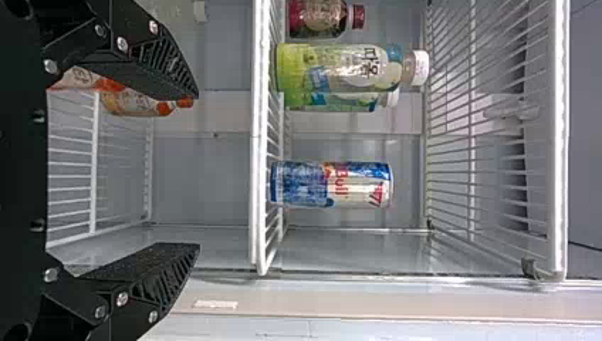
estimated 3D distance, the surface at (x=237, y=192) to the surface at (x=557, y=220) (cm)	51
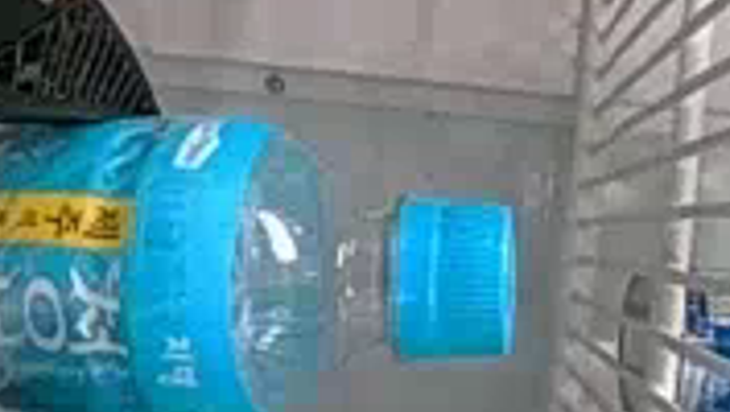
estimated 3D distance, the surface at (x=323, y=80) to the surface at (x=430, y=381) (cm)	15
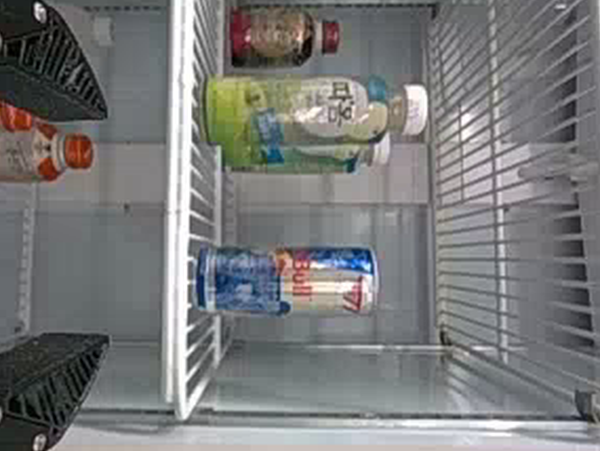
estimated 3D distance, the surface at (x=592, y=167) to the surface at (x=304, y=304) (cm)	45
